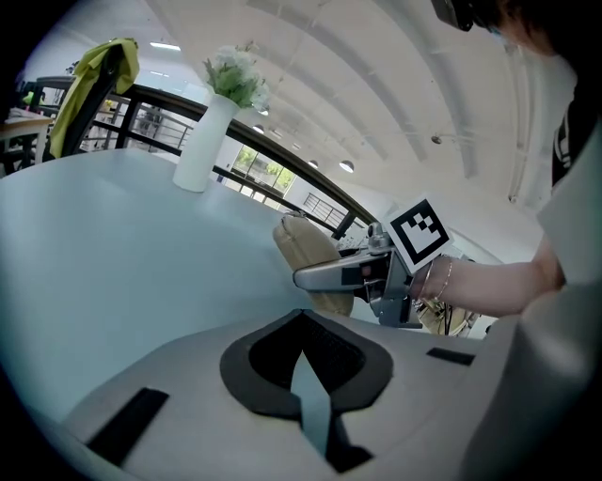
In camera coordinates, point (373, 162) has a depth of 4465 millimeters.
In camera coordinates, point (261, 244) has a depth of 283 millimeters.
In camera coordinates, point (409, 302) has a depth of 147 millimeters.
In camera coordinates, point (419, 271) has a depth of 135 millimeters.
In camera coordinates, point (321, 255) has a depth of 173 millimeters.
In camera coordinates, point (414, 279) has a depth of 139 millimeters.
